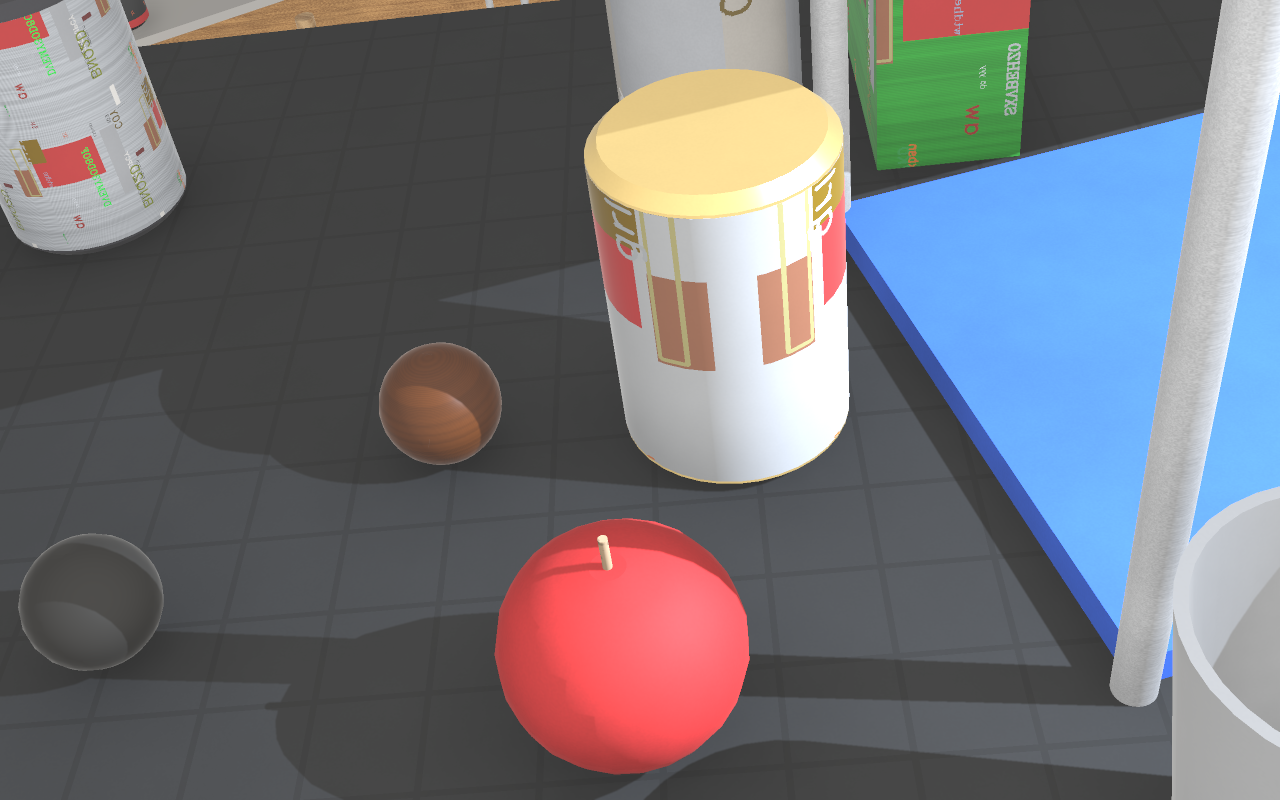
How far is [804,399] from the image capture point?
445 mm

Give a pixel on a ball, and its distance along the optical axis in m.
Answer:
(440, 403), 0.460 m

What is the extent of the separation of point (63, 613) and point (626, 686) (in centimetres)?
16.9

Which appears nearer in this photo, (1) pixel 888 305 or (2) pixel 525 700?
(2) pixel 525 700

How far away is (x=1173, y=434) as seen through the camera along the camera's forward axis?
1.062 ft

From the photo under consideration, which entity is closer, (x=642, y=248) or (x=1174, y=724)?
(x=1174, y=724)

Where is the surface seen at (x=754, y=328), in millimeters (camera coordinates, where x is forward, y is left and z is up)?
(419, -33, 20)

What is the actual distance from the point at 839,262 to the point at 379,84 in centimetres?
32.8

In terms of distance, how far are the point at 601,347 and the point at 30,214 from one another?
0.246m

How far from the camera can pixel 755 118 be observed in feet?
1.372

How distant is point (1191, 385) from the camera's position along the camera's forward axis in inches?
12.33

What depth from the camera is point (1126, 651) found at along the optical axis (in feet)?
1.236

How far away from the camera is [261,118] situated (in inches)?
26.47

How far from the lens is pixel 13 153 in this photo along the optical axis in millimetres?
569

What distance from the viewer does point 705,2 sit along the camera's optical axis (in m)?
0.475

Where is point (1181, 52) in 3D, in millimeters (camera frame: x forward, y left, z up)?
(626, -230, 148)

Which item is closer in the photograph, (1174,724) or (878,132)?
(1174,724)

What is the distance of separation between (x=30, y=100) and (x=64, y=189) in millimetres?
40
